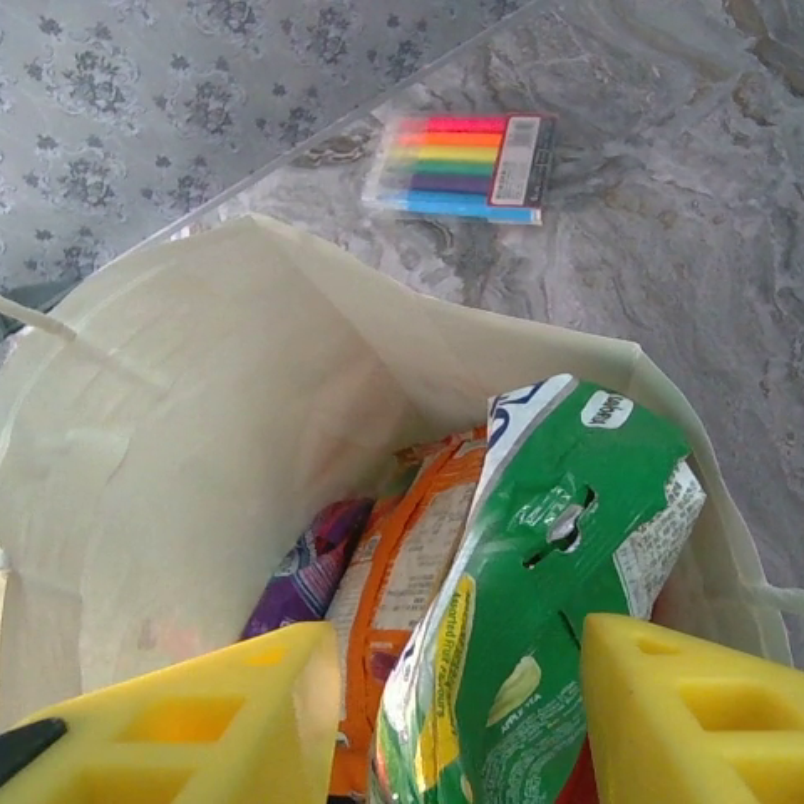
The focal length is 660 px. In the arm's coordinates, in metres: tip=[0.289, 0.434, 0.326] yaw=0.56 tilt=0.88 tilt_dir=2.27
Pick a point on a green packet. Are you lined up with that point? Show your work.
Green packet: pixel (588, 503)
Spot straight below the gripper: (546, 685)
Offset right in the picture: about 0.021 m
Offset up in the picture: about 0.028 m
Picture right, in the arm's axes = (cos(yaw), sin(yaw)) = (cos(0.56), sin(0.56)) = (0.847, 0.531)
Picture up, in the arm's axes = (-sin(yaw), cos(yaw)) = (-0.531, 0.847)
Move = offset right * picture right + offset up * picture up = 0.021 * (0.847, 0.531) + 0.028 * (-0.531, 0.847) = (0.003, 0.035) m
Target = tip + move = (0.289, 0.434) + (0.003, 0.035) = (0.292, 0.469) m
Length of the move = sqrt(0.003^2 + 0.035^2) = 0.035 m
Lined up (within 0.02 m)? 0.035 >= 0.02, so no
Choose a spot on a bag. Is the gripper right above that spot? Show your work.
Bag: pixel (226, 384)
Spot straight below the gripper: (546, 685)
Offset right in the picture: about -0.103 m
Offset up in the picture: about 0.101 m
Picture right, in the arm's axes = (cos(yaw), sin(yaw)) = (cos(0.56), sin(0.56)) = (0.847, 0.531)
Picture up, in the arm's axes = (-sin(yaw), cos(yaw)) = (-0.531, 0.847)
Move = offset right * picture right + offset up * picture up = -0.103 * (0.847, 0.531) + 0.101 * (-0.531, 0.847) = (-0.141, 0.031) m
Target = tip + move = (0.289, 0.434) + (-0.141, 0.031) = (0.148, 0.465) m
Length of the move = sqrt((-0.141)^2 + 0.031^2) = 0.144 m
Lined up (within 0.02 m)? 0.144 >= 0.02, so no
